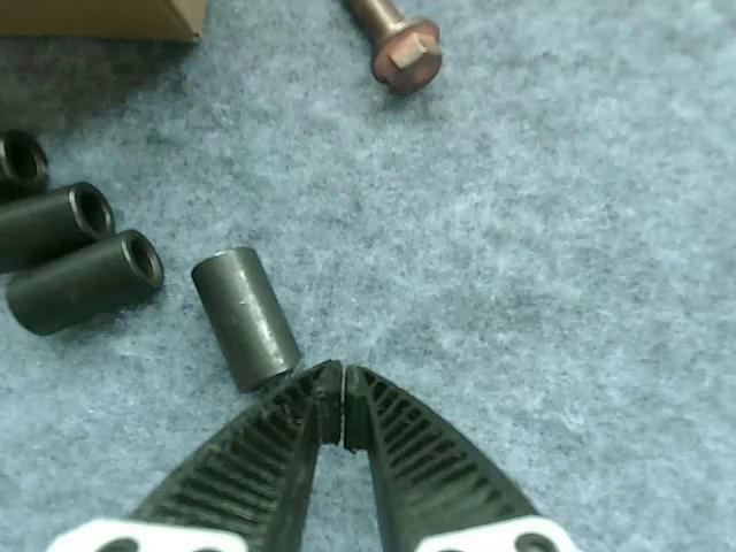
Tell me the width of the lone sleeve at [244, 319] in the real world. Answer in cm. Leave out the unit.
1.7
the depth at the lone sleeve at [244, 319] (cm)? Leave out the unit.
12.9
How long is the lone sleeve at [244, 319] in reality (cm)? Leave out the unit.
3.5
